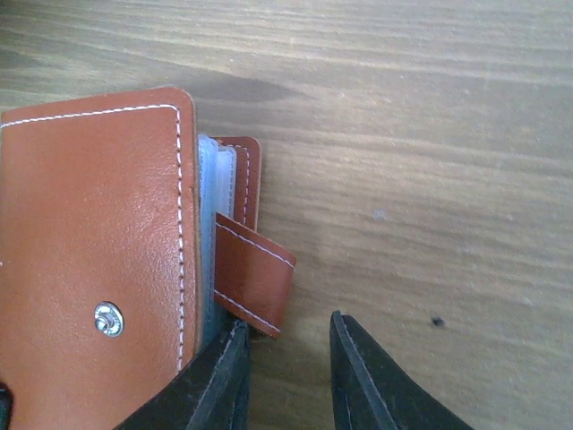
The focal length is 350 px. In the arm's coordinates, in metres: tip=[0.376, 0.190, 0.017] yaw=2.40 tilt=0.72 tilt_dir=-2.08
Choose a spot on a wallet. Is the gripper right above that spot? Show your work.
Wallet: pixel (132, 246)
Going straight down, the gripper lands at: (293, 335)
Gap right in the picture: about -0.032 m
Gap up in the picture: about 0.023 m
Picture right, in the arm's axes = (cos(yaw), sin(yaw)) = (cos(2.40), sin(2.40)) = (-0.737, 0.675)
Picture up, in the arm's axes = (-sin(yaw), cos(yaw)) = (-0.675, -0.737)
Move = gap right * picture right + gap up * picture up = -0.032 * (-0.737, 0.675) + 0.023 * (-0.675, -0.737) = (0.008, -0.039) m
Target = tip + move = (0.376, 0.190) + (0.008, -0.039) = (0.384, 0.151) m
Length of the move = sqrt(0.008^2 + (-0.039)^2) = 0.040 m
Lined up (within 0.02 m)? 0.040 >= 0.02, so no
